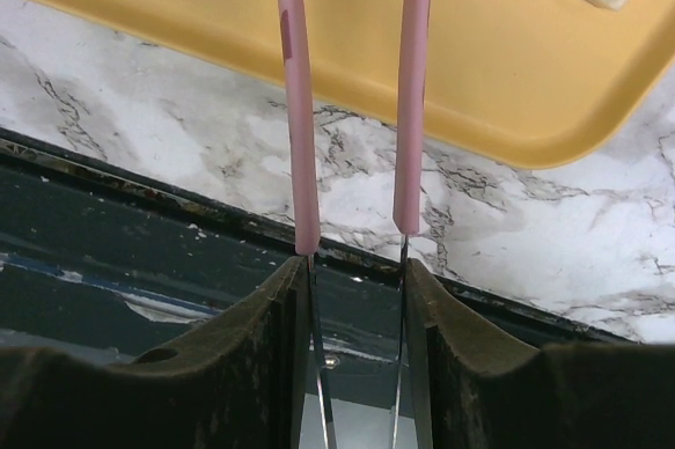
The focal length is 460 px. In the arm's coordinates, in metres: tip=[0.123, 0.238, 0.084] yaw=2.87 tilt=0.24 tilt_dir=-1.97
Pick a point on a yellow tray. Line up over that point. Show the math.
Yellow tray: at (538, 73)
Going straight down, the gripper lands at: (356, 158)
Offset right in the image ≈ 0.076 m
Offset up in the image ≈ 0.039 m
Image right, in the arm's axes = (cos(yaw), sin(yaw)) = (cos(2.87), sin(2.87)) = (-0.963, 0.268)
Image up, in the arm's axes = (-sin(yaw), cos(yaw)) = (-0.268, -0.963)
Move = offset right × image right + offset up × image up = 0.076 × (-0.963, 0.268) + 0.039 × (-0.268, -0.963) = (-0.084, -0.017) m
New position = tip + move = (0.123, 0.238) + (-0.084, -0.017) = (0.039, 0.221) m
Length of the move = √((-0.084)² + (-0.017)²) = 0.086 m
Lined up before the move (within 0.02 m)? 0.086 ≥ 0.02, so no
